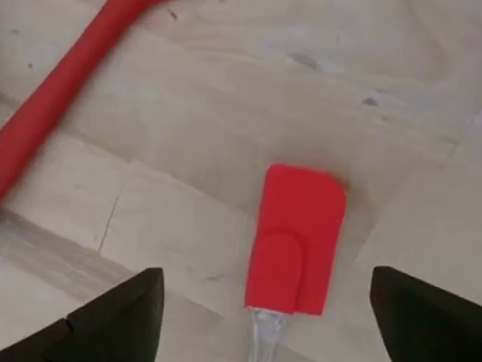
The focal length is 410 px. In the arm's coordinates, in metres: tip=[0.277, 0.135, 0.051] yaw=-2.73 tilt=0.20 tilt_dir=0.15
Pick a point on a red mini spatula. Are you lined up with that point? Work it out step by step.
Red mini spatula: at (294, 237)
Going straight down, the gripper lands at: (279, 222)
Offset right in the picture ≈ 0.006 m
Offset up in the picture ≈ -0.006 m
Picture right, in the arm's axes = (cos(yaw), sin(yaw)) = (cos(-2.73), sin(-2.73)) = (-0.916, -0.400)
Picture up, in the arm's axes = (-sin(yaw), cos(yaw)) = (0.400, -0.916)
Move = offset right * picture right + offset up * picture up = 0.006 * (-0.916, -0.400) + (-0.006) * (0.400, -0.916) = (-0.008, 0.003) m
Goal = tip + move = (0.277, 0.135) + (-0.008, 0.003) = (0.269, 0.138) m
Distance to move = sqrt((-0.008)^2 + 0.003^2) = 0.009 m
Lined up (within 0.02 m)? 0.009 < 0.02, so yes
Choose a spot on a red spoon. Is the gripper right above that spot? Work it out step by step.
Red spoon: at (63, 87)
Going straight down, the gripper lands at: (279, 222)
Offset right in the picture ≈ -0.085 m
Offset up in the picture ≈ 0.050 m
Picture right, in the arm's axes = (cos(yaw), sin(yaw)) = (cos(-2.73), sin(-2.73)) = (-0.916, -0.400)
Picture up, in the arm's axes = (-sin(yaw), cos(yaw)) = (0.400, -0.916)
Move = offset right * picture right + offset up * picture up = -0.085 * (-0.916, -0.400) + 0.050 * (0.400, -0.916) = (0.098, -0.012) m
Goal = tip + move = (0.277, 0.135) + (0.098, -0.012) = (0.375, 0.123) m
Distance to move = sqrt(0.098^2 + (-0.012)^2) = 0.099 m
Lined up (within 0.02 m)? 0.099 >= 0.02, so no
